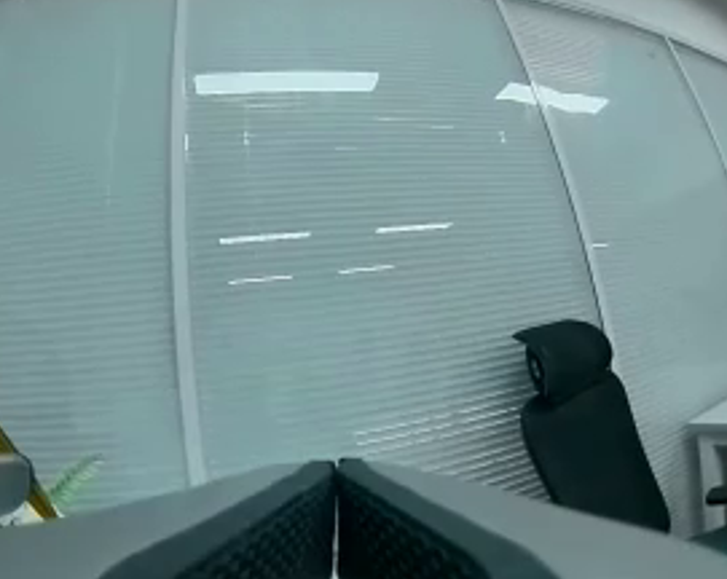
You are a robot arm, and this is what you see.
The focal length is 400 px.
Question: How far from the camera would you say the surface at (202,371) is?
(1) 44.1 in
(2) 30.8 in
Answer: 2

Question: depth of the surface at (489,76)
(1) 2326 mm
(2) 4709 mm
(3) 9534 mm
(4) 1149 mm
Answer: 4

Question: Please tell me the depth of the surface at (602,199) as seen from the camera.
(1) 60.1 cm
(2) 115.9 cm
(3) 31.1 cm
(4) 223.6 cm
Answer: 2

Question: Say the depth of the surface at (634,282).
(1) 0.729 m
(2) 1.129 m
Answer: 2

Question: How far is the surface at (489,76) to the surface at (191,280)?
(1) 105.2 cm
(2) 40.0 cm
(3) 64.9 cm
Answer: 1

